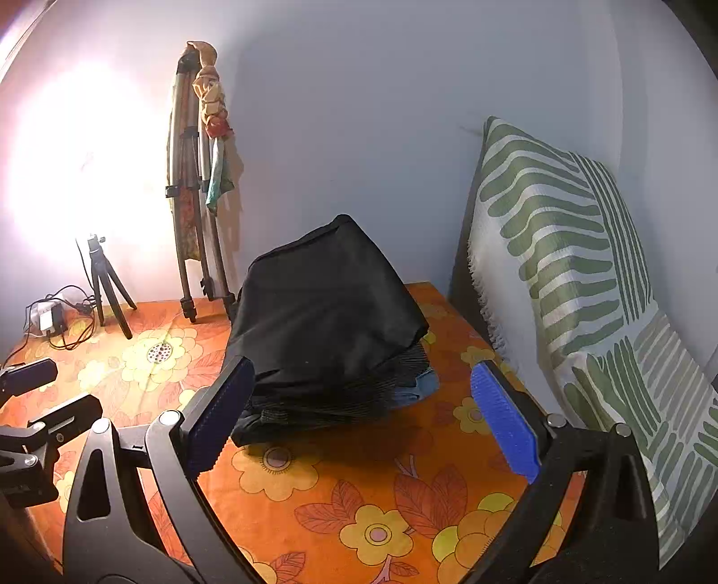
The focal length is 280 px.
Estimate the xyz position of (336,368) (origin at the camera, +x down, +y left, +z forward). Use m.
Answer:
(0.066, 0.019, 0.236)

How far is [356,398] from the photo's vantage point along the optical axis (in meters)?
0.267

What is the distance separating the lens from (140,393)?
0.311 m

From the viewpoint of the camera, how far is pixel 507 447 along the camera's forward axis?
7.2 cm

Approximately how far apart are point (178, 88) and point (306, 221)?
1.130ft

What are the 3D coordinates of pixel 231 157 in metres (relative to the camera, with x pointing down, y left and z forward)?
(-0.238, 0.224, 0.417)

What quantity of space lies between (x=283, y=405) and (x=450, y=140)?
514mm

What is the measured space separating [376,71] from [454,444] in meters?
0.593

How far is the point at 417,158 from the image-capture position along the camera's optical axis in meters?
0.471

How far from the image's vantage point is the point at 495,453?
11.28 inches

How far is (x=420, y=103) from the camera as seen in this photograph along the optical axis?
415mm

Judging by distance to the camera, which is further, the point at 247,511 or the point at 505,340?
the point at 505,340

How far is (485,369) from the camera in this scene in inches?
3.80

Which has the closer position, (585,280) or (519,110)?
(585,280)

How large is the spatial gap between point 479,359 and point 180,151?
61.2 cm

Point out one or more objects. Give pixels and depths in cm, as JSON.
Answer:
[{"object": "green-striped pillow", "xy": [574, 279], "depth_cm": 32.6}]

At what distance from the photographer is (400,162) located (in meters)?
0.472

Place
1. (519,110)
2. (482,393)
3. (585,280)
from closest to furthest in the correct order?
(482,393) → (585,280) → (519,110)
